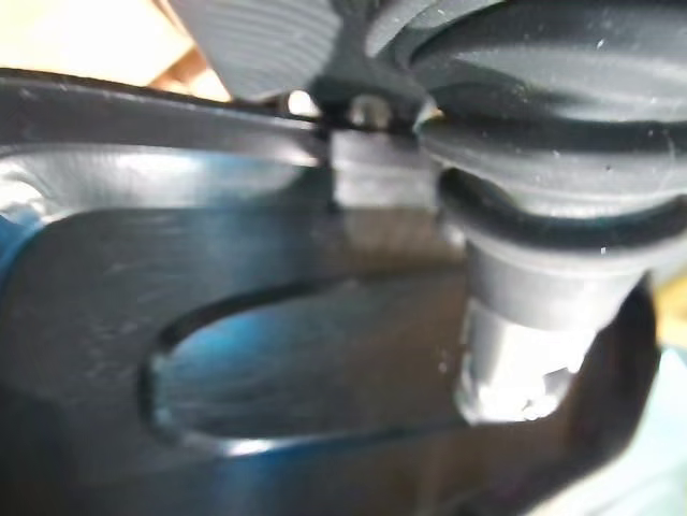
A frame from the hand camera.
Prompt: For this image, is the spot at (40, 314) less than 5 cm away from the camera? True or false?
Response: false

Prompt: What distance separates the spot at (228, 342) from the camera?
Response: 12.8 cm

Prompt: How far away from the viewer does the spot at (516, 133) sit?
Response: 6.0 cm

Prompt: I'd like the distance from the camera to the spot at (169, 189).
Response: 11.9 cm

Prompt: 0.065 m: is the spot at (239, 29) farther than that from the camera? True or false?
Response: true

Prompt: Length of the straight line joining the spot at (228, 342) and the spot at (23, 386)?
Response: 8.3 cm

